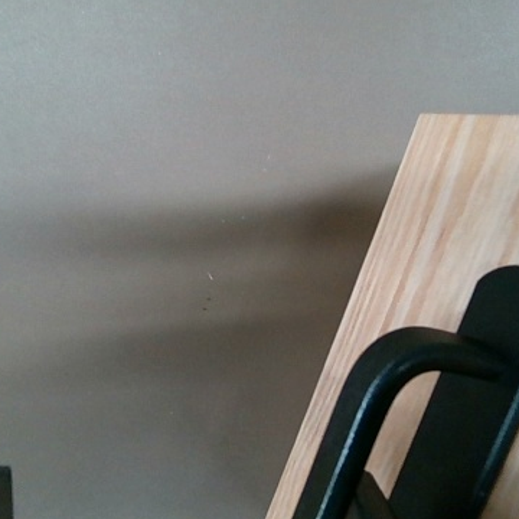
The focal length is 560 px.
(1) The gripper tips — how far from the handle bar seen at column 339, row 480, in m? Number only.
Solution: 0.053
